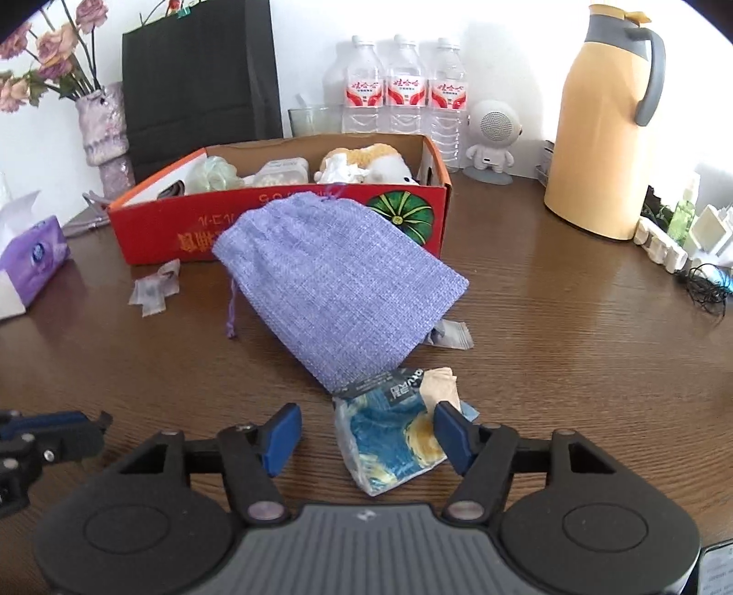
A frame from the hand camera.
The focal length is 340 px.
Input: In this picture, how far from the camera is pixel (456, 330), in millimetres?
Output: 221 millimetres
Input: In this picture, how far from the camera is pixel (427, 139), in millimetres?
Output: 373 millimetres
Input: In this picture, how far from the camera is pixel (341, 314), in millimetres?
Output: 183 millimetres
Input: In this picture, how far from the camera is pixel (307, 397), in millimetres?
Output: 183 millimetres
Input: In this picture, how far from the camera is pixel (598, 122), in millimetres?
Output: 269 millimetres
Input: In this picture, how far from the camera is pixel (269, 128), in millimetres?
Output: 444 millimetres
